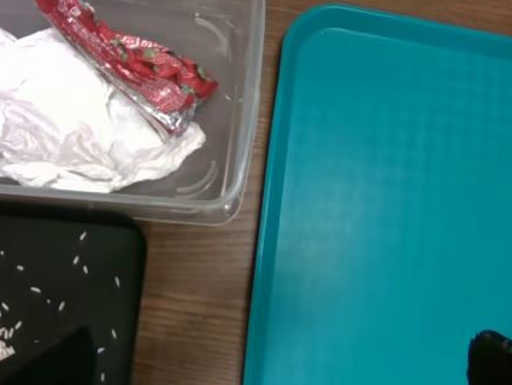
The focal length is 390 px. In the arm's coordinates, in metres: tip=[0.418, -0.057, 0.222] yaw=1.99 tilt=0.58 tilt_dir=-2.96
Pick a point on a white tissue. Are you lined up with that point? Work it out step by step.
White tissue: at (30, 116)
Going straight down, the gripper lands at: (238, 279)
Offset right in the picture ≈ -0.152 m
Offset up in the picture ≈ 0.116 m
Picture right, in the arm's axes = (cos(yaw), sin(yaw)) = (cos(1.99), sin(1.99)) = (-0.407, 0.913)
Picture up, in the arm's axes = (-sin(yaw), cos(yaw)) = (-0.913, -0.407)
Move = offset right * picture right + offset up * picture up = -0.152 * (-0.407, 0.913) + 0.116 * (-0.913, -0.407) = (-0.044, -0.186) m
Goal = tip + move = (0.418, -0.057) + (-0.044, -0.186) = (0.374, -0.243) m
Length of the move = sqrt((-0.044)^2 + (-0.186)^2) = 0.191 m
Lined up (within 0.02 m)? 0.191 >= 0.02, so no
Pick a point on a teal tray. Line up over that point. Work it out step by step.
Teal tray: at (410, 231)
Going straight down, the gripper lands at: (238, 279)
Offset right in the picture ≈ 0.147 m
Offset up in the picture ≈ 0.041 m
Picture right, in the arm's axes = (cos(yaw), sin(yaw)) = (cos(1.99), sin(1.99)) = (-0.407, 0.913)
Picture up, in the arm's axes = (-sin(yaw), cos(yaw)) = (-0.913, -0.407)
Move = offset right * picture right + offset up * picture up = 0.147 * (-0.407, 0.913) + 0.041 * (-0.913, -0.407) = (-0.097, 0.118) m
Goal = tip + move = (0.418, -0.057) + (-0.097, 0.118) = (0.321, 0.061) m
Length of the move = sqrt((-0.097)^2 + 0.118^2) = 0.153 m
Lined up before the move (within 0.02 m)? 0.153 >= 0.02, so no
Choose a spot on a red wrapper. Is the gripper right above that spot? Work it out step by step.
Red wrapper: at (158, 77)
Going straight down, the gripper lands at: (238, 279)
Offset right in the picture ≈ -0.063 m
Offset up in the picture ≈ 0.148 m
Picture right, in the arm's axes = (cos(yaw), sin(yaw)) = (cos(1.99), sin(1.99)) = (-0.407, 0.913)
Picture up, in the arm's axes = (-sin(yaw), cos(yaw)) = (-0.913, -0.407)
Move = offset right * picture right + offset up * picture up = -0.063 * (-0.407, 0.913) + 0.148 * (-0.913, -0.407) = (-0.109, -0.118) m
Goal = tip + move = (0.418, -0.057) + (-0.109, -0.118) = (0.309, -0.175) m
Length of the move = sqrt((-0.109)^2 + (-0.118)^2) = 0.161 m
Lined up (within 0.02 m)? 0.161 >= 0.02, so no
